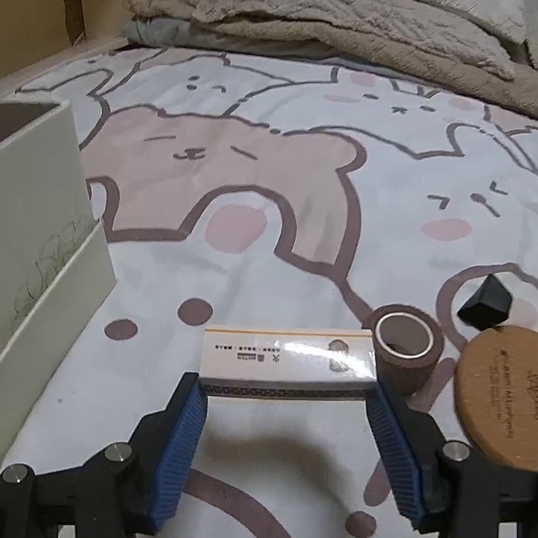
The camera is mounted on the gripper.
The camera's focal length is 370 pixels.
In this image, the depth of the round cork coaster is roughly 158 millimeters.
From the image, the width of the cream rectangular box seen at x=242, y=361 is estimated at 21 millimeters.
As the crow flies, the cream rectangular box seen at x=242, y=361 to the round cork coaster seen at x=524, y=402 is 152 millimeters.
